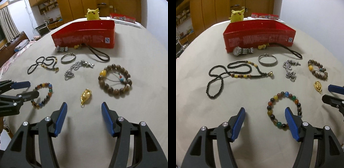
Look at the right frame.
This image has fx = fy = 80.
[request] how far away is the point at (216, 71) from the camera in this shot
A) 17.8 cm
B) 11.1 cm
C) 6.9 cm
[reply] A
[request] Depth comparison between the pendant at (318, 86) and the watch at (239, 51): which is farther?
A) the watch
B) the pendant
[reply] A
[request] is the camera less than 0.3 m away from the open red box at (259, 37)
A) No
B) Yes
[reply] B
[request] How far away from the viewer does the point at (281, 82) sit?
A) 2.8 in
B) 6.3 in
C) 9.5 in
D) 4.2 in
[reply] B
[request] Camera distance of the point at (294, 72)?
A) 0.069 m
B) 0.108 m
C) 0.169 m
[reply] C
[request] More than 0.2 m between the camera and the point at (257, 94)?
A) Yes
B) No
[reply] B
